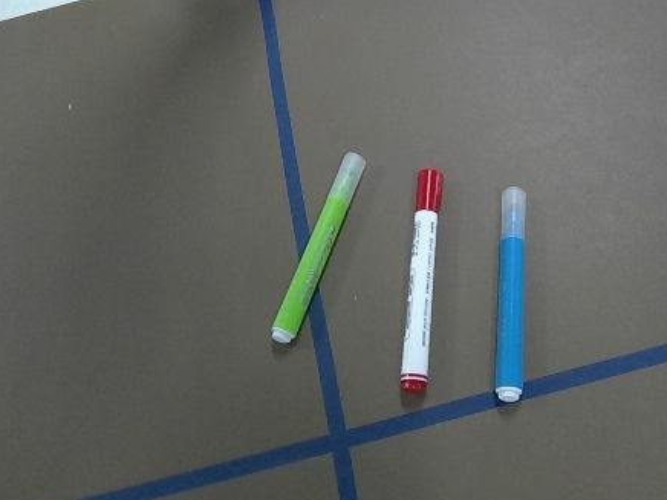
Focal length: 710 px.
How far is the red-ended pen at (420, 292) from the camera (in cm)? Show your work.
Real size ~ 14.5 cm
Edges: (413, 392), (430, 169)
Size in pixels = sqrt((430 - 413)**2 + (392 - 169)**2) = 224 px
Distance from the camera = focal length * real size / size in pixels = 710 * 14.5 / 224 = 46.0 cm
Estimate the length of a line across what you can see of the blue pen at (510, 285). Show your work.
Real size ~ 13.5 cm
Edges: (508, 401), (513, 187)
Size in pixels = sqrt((513 - 508)**2 + (401 - 187)**2) = 214 px
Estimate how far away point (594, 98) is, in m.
0.497
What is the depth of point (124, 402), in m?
0.431
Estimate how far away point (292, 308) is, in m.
0.435
